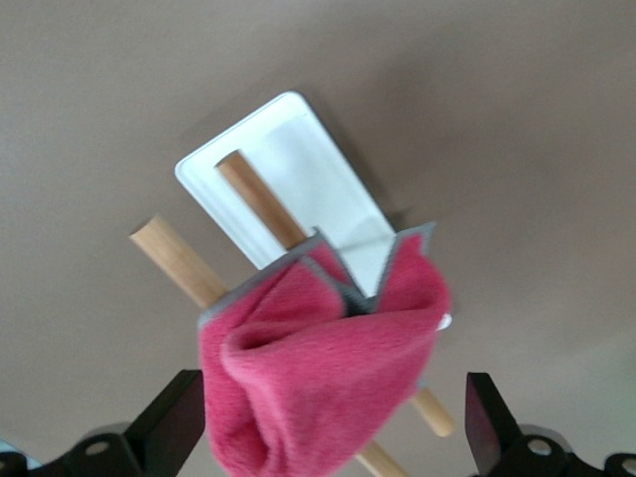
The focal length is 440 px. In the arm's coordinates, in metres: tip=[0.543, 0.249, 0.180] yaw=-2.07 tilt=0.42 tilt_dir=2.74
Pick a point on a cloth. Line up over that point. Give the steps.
Cloth: at (320, 374)
Where the gripper would land: (338, 277)
Error right in the image: about -0.008 m
Error up in the image: about -0.023 m
Image right, in the arm's axes = (cos(yaw), sin(yaw)) = (cos(-2.07), sin(-2.07)) = (-0.479, -0.878)
Image up, in the arm's axes = (-sin(yaw), cos(yaw)) = (0.878, -0.479)
Move = error right * image right + error up * image up = -0.008 * (-0.479, -0.878) + (-0.023) * (0.878, -0.479) = (-0.016, 0.018) m
Target = tip + move = (0.543, 0.249) + (-0.016, 0.018) = (0.527, 0.267) m
Distance to move = sqrt((-0.016)^2 + 0.018^2) = 0.024 m
Lined up before moving (within 0.02 m)? 0.024 >= 0.02, so no
